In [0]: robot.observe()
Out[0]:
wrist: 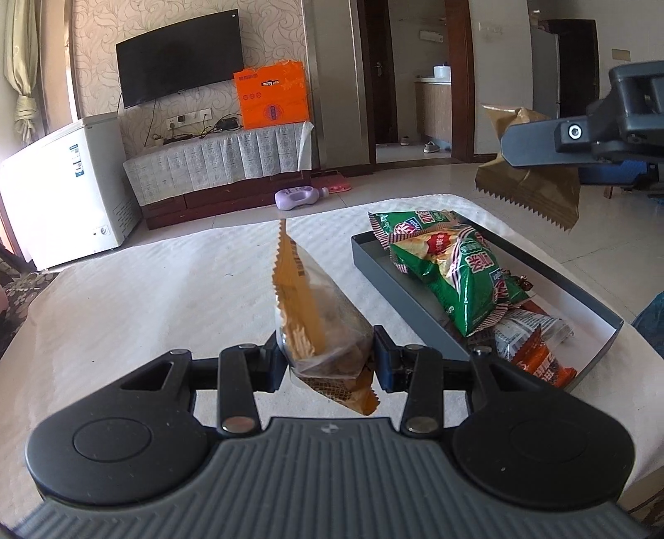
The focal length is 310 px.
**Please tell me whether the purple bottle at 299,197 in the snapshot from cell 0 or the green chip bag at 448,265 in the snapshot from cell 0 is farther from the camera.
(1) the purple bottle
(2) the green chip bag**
(1)

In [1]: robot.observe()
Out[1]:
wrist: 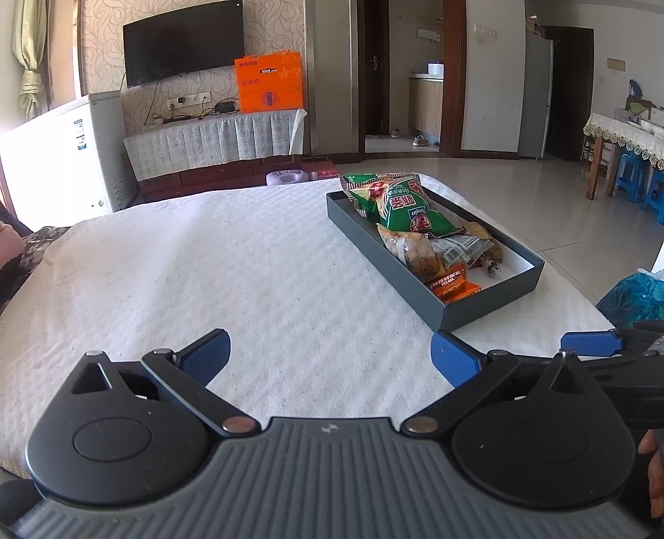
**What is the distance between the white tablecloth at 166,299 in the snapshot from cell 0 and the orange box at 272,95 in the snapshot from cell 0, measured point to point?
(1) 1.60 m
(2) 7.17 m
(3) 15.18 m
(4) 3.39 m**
(1)

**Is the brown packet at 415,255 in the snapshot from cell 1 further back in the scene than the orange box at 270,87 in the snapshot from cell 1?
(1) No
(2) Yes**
(1)

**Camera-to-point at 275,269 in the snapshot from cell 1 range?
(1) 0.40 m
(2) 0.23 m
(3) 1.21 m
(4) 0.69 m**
(1)

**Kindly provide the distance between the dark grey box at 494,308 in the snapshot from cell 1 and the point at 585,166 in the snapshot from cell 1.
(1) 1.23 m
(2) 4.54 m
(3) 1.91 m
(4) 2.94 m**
(2)

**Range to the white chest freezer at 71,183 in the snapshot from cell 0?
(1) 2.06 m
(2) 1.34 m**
(2)

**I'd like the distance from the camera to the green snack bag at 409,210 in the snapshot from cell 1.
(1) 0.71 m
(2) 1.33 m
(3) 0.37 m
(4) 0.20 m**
(3)

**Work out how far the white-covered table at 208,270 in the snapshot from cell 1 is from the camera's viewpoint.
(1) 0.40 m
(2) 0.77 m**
(1)

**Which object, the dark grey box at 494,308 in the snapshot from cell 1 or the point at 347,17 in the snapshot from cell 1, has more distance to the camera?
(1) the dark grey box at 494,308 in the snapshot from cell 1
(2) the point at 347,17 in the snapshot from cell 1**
(2)

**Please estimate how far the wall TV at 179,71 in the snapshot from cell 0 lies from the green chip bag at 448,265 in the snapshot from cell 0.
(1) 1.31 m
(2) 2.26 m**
(2)

